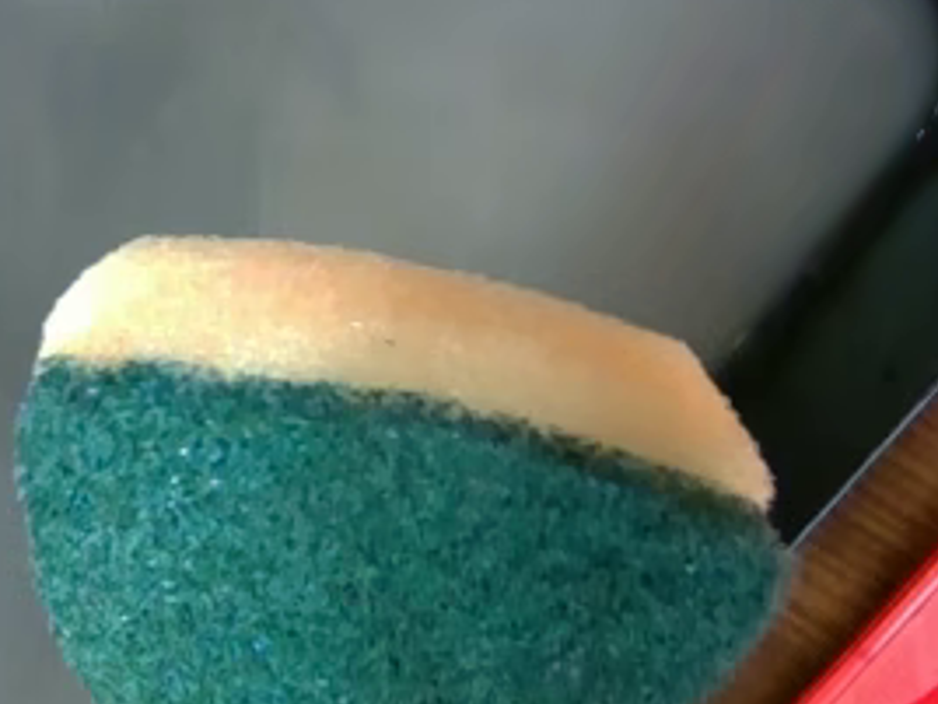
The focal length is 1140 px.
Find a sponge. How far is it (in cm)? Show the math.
Pixel: (407, 558)
Edges: (57, 638), (774, 606)
Apparent size = sqrt((774 - 57)^2 + (638 - 606)^2) = 718 px
Physical size ≈ 5.5 cm
Depth = focal length * physical size / apparent size = 1140 * 5.5 / 718 = 8.7 cm
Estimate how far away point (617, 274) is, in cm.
17.4
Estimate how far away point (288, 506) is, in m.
0.082
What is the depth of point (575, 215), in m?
0.171
